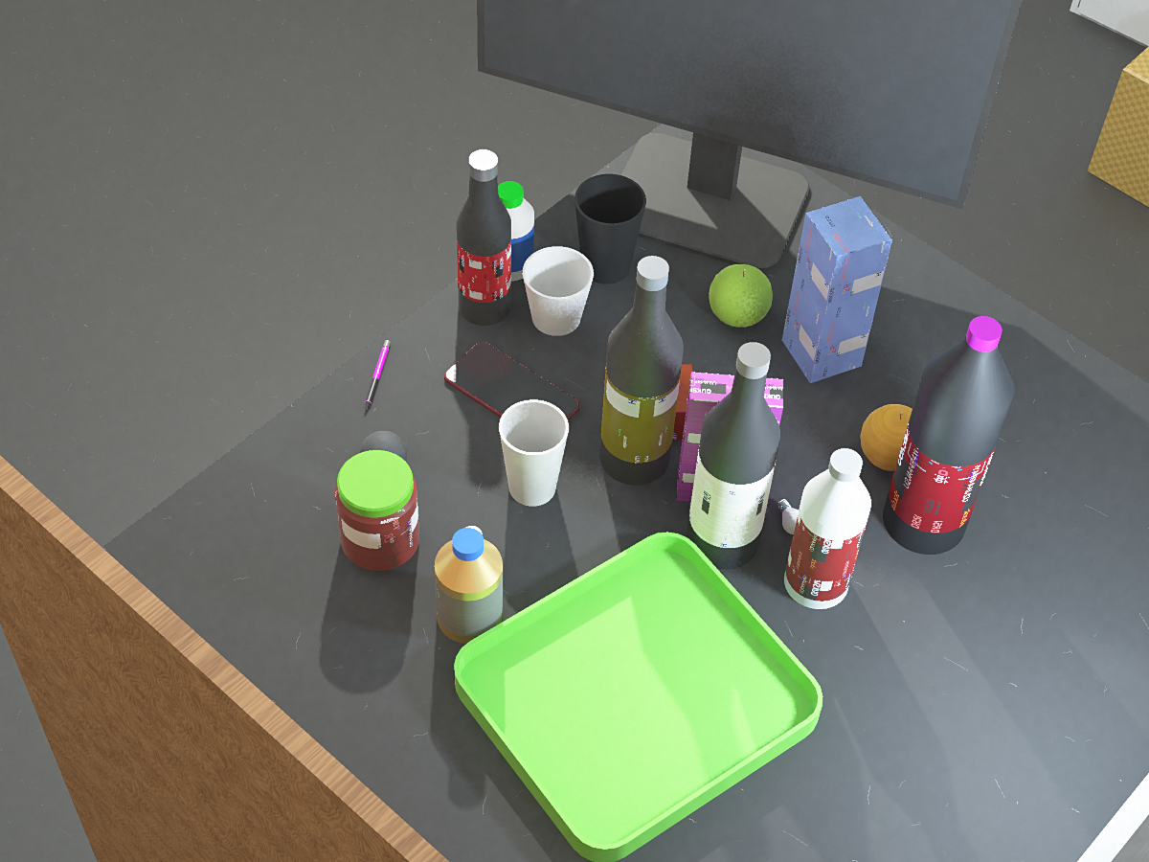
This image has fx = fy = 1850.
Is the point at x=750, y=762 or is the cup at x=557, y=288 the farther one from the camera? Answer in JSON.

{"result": "cup at x=557, y=288"}

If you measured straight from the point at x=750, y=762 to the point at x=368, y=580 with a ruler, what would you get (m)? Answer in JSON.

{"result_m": 0.43}

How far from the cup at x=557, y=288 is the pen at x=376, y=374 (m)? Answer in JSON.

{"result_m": 0.23}

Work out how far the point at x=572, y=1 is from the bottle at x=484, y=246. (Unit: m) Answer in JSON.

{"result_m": 0.30}

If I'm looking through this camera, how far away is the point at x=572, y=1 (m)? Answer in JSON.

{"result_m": 2.07}

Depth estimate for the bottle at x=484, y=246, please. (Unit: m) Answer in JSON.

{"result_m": 2.00}

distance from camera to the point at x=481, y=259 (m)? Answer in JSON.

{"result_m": 2.02}

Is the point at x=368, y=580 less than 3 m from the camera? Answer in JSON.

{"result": true}

